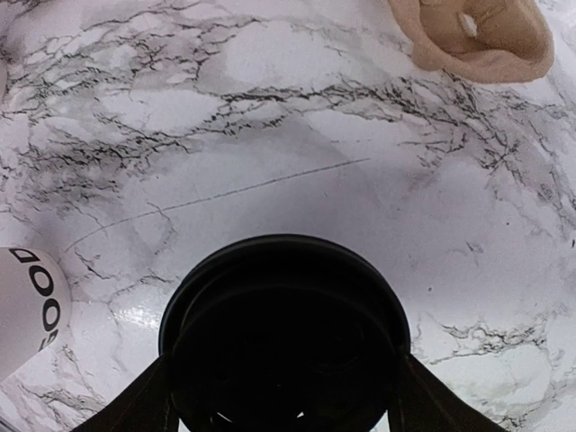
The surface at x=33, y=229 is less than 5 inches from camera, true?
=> No.
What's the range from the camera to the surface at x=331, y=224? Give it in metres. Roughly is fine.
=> I'd estimate 0.16 metres.
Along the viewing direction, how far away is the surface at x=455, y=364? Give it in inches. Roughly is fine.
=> The surface at x=455, y=364 sits about 6 inches away.
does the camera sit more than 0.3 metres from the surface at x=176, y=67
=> No.
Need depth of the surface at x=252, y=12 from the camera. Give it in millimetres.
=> The depth is 155 millimetres.
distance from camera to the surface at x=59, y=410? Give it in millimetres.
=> 164 millimetres, roughly.
